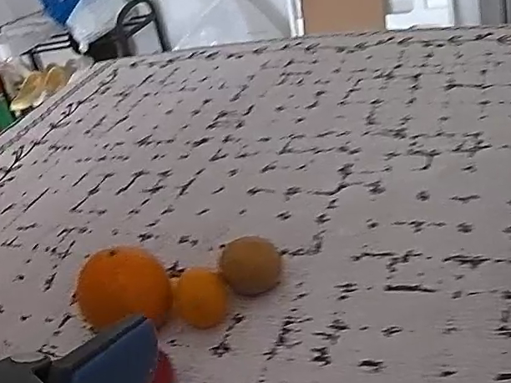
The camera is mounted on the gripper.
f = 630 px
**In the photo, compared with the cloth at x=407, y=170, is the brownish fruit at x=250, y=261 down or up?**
down

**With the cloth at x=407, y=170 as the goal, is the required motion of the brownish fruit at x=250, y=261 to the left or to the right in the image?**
right

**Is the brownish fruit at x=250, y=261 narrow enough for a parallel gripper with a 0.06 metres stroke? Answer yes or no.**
Yes.

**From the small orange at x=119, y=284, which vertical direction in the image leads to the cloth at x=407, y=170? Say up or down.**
up

